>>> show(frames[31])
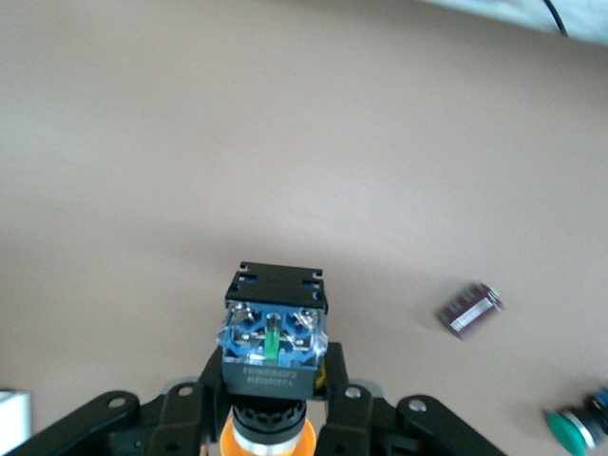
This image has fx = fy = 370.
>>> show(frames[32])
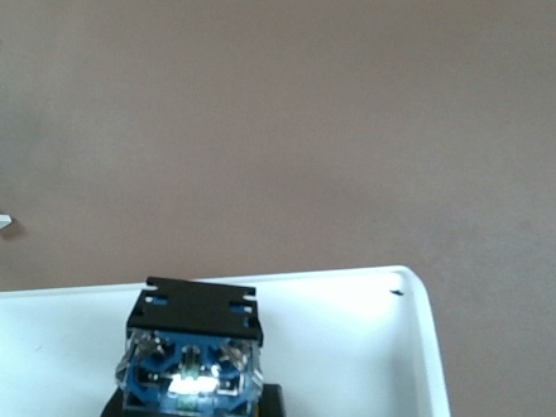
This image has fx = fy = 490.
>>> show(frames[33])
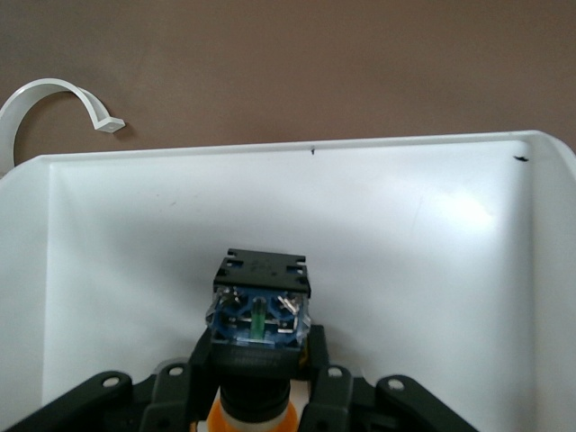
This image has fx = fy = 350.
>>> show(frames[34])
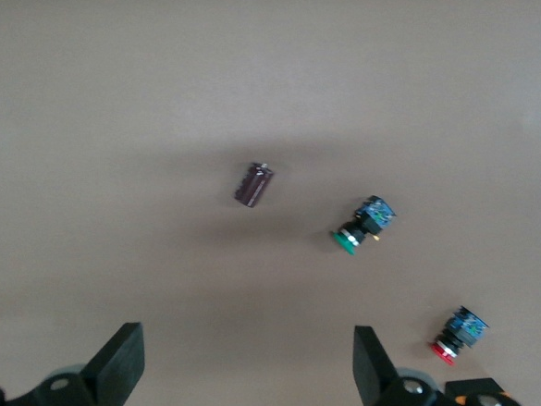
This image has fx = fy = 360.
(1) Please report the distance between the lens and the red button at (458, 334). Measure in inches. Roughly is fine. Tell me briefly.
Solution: Roughly 19 inches.
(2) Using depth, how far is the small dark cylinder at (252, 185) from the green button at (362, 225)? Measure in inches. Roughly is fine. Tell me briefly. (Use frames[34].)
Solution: ~6 inches
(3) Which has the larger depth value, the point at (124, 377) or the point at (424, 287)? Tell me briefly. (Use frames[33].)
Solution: The point at (424, 287) is the more distant one.
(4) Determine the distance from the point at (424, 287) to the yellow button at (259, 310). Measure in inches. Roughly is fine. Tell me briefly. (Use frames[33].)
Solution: approx 3 inches
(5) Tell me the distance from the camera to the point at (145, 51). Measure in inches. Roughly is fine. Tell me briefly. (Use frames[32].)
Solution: Approximately 19 inches.
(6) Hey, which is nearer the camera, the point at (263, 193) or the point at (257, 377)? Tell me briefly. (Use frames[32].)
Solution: The point at (257, 377).
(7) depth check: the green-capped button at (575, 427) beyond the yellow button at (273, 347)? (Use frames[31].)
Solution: Yep
